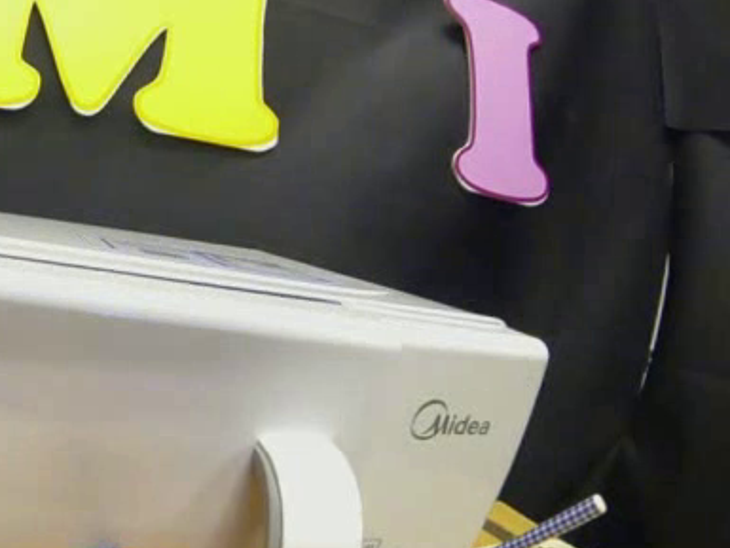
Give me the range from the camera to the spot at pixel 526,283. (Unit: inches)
30.6 in
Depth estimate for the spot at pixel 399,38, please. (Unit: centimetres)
68.2 cm
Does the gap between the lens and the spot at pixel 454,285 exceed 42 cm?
Yes
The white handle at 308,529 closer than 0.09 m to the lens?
No
